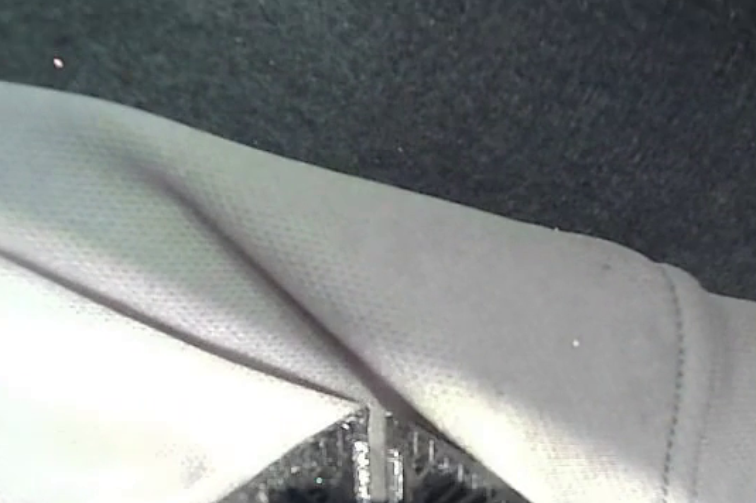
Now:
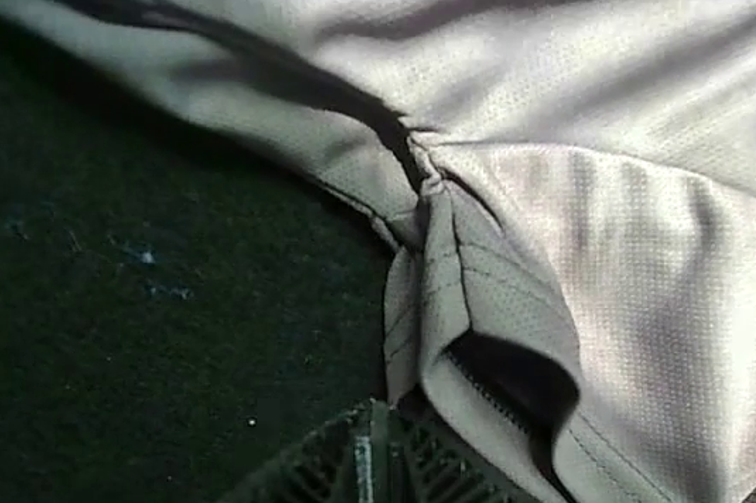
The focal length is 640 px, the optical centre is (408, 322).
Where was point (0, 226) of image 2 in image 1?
out of view
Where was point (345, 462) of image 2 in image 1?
on the gripper
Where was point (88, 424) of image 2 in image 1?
out of view
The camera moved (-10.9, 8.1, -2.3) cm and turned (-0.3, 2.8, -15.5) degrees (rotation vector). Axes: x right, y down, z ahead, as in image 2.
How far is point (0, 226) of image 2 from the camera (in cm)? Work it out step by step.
Same point in image 1: out of view, so can't triangulate
Depth ≈ 16.2 cm
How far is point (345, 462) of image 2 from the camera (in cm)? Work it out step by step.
Same point in image 1: it moves with the camera, so can't triangulate
Depth ≈ 11.5 cm
